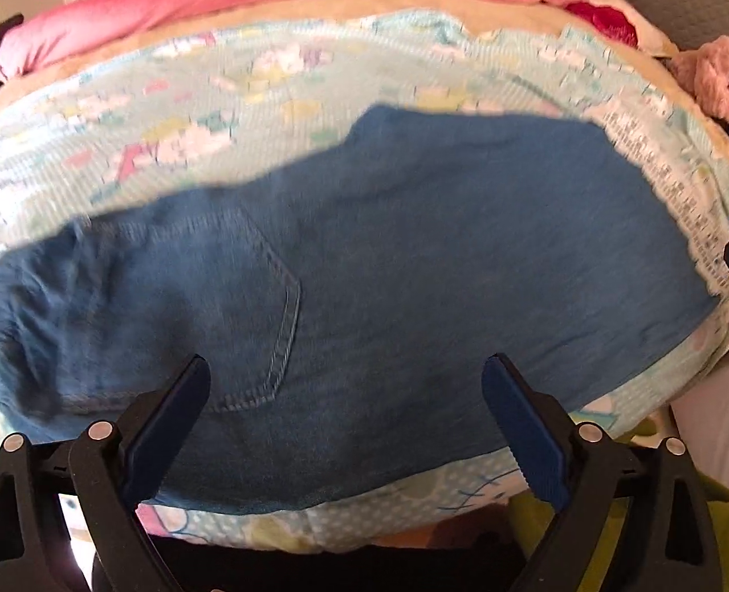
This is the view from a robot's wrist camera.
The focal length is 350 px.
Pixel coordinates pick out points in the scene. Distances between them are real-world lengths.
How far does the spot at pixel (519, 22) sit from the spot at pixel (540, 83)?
365 mm.
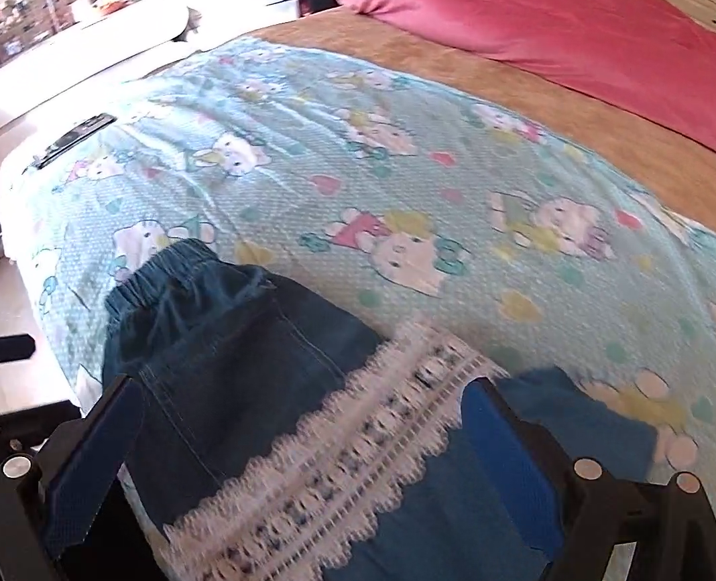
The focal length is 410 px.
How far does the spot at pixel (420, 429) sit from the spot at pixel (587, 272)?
207 mm.
